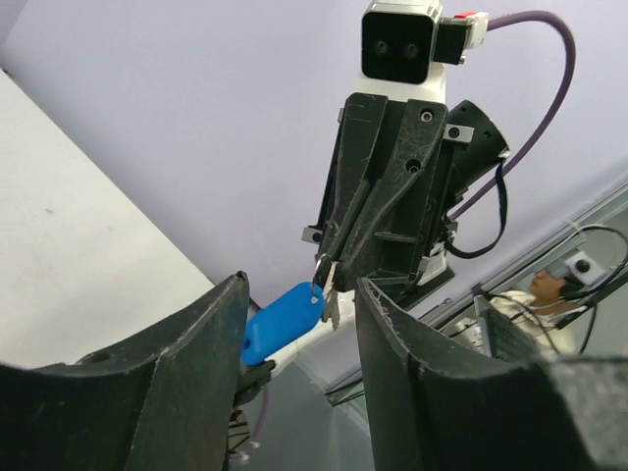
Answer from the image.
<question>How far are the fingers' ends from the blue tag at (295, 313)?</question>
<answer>14 millimeters</answer>
